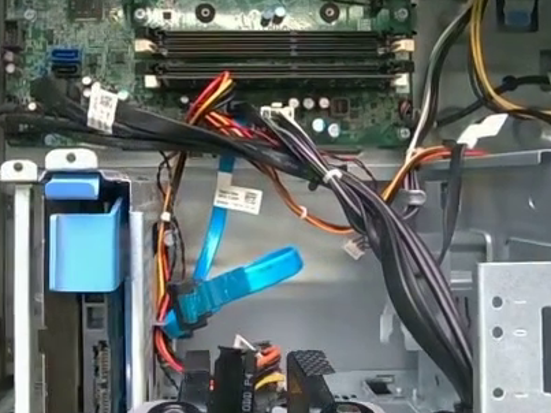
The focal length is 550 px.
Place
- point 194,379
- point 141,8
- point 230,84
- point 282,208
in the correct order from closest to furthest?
point 194,379 < point 230,84 < point 141,8 < point 282,208

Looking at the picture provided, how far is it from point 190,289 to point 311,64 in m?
0.151

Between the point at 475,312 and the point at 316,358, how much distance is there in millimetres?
68

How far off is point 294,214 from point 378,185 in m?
0.054

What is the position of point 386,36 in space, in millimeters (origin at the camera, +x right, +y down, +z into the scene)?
(63, -98, 315)

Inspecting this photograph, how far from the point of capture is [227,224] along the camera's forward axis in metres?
0.338

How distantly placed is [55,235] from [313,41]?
201 millimetres

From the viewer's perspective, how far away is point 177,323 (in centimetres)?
24.5

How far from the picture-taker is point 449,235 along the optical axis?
260 millimetres

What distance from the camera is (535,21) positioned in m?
0.348

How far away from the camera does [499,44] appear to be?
347mm

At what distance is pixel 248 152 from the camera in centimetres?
25.9

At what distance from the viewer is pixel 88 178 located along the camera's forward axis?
17.7cm

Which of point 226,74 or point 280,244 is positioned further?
point 280,244

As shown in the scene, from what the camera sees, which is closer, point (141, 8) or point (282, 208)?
point (141, 8)

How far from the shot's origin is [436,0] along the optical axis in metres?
0.340

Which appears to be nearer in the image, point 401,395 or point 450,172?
point 450,172

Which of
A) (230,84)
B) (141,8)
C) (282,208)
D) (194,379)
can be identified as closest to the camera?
(194,379)

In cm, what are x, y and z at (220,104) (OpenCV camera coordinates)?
(-2.6, -4.9, 25.6)

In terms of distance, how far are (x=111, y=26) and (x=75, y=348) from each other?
20.2 centimetres

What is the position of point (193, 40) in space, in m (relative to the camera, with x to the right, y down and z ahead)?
(-0.047, -0.096, 0.306)

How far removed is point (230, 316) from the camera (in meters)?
0.342

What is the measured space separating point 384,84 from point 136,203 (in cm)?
17.8
